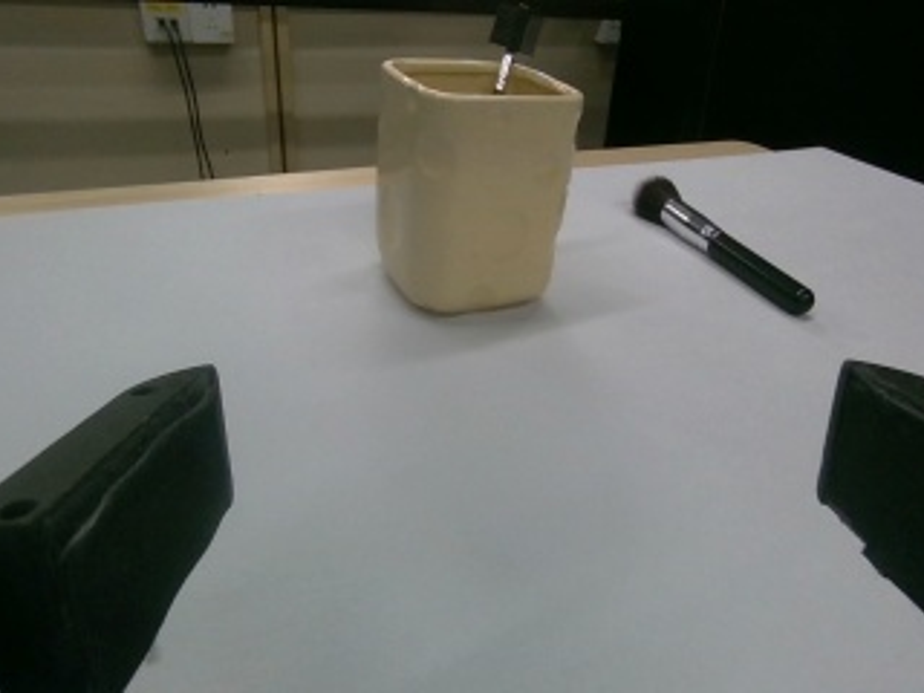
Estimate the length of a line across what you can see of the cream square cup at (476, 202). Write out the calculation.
Physical size: about 13.4 cm
Edge pixels: (471, 311), (483, 60)
Apparent size = sqrt((483 - 471)^2 + (311 - 60)^2) = 251 px
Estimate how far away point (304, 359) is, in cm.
28.1
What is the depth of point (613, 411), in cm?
27.0
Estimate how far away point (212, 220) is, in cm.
39.1
